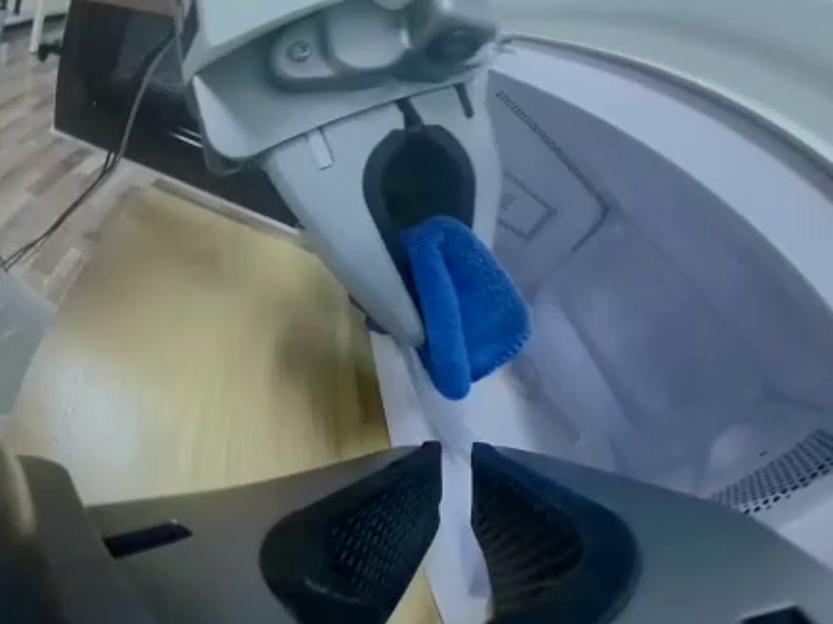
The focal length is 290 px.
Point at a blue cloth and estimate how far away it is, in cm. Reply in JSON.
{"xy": [473, 312], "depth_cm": 13.6}
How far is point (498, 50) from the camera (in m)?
0.18
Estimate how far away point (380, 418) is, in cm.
20.6
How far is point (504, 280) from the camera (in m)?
0.14
